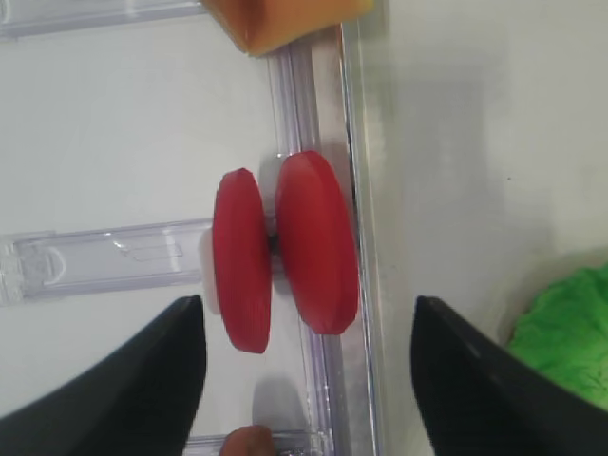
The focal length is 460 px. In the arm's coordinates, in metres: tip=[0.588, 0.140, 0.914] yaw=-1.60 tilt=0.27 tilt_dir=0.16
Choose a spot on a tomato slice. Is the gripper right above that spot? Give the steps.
Tomato slice: pixel (241, 254)
Spot straight below the gripper: (314, 266)
Gap right in the image ≈ -0.028 m
Gap up in the image ≈ 0.004 m
Image right, in the arm's axes = (cos(yaw), sin(yaw)) = (cos(-1.60), sin(-1.60)) = (-0.029, -1.000)
Image up, in the arm's axes = (-sin(yaw), cos(yaw)) = (1.000, -0.029)
Move = gap right · image right + gap up · image up = -0.028 · (-0.029, -1.000) + 0.004 · (1.000, -0.029) = (0.005, 0.028) m
New position = tip + move = (0.588, 0.140) + (0.005, 0.028) = (0.593, 0.168) m
Length of the move = √(0.005² + 0.028²) = 0.028 m
Lined up (within 0.02 m)? 0.028 ≥ 0.02, so no
